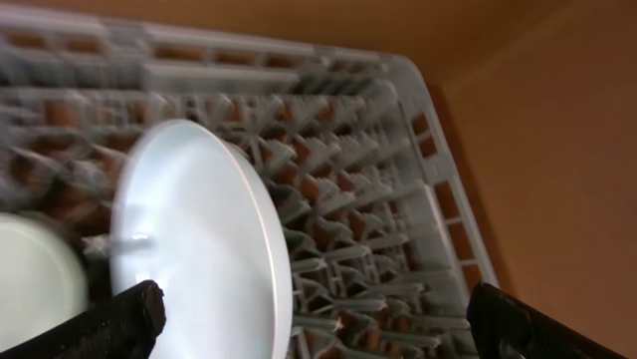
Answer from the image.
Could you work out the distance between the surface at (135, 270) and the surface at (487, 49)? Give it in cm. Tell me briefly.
It comes to 57.8cm.

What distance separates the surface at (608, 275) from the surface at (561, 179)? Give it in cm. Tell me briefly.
Somewhere around 14.2cm.

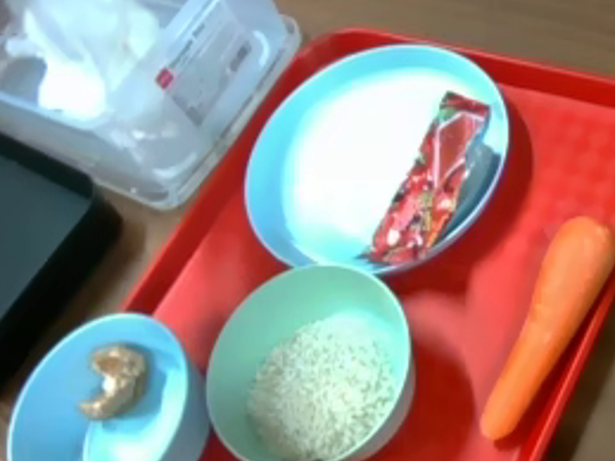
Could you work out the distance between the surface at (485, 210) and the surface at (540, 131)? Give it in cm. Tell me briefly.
It comes to 6.6cm.

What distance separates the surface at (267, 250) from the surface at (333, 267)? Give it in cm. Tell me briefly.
Somewhere around 9.8cm.

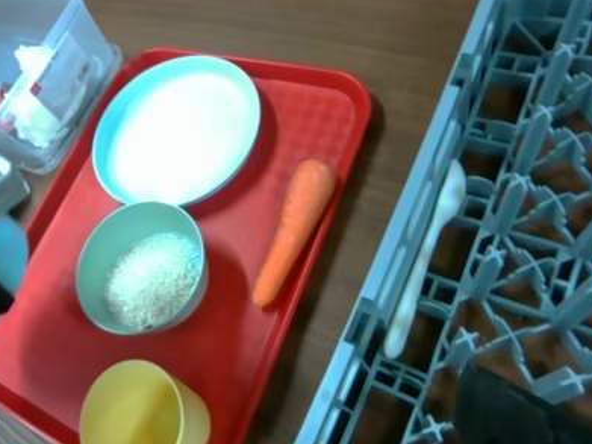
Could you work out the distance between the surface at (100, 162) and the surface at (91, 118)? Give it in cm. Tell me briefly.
It comes to 7.4cm.

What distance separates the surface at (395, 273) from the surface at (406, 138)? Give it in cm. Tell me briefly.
Somewhere around 16.0cm.

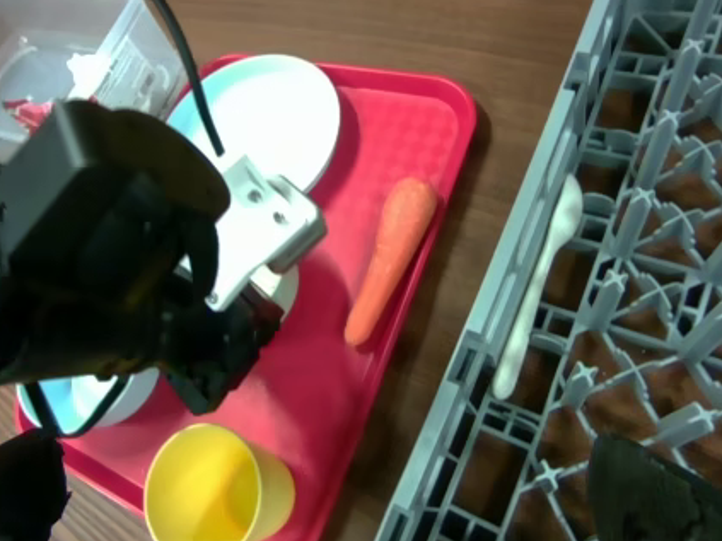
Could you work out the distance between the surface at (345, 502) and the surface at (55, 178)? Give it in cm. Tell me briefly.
It comes to 28.5cm.

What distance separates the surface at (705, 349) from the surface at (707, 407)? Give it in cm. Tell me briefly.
Somewhere around 4.5cm.

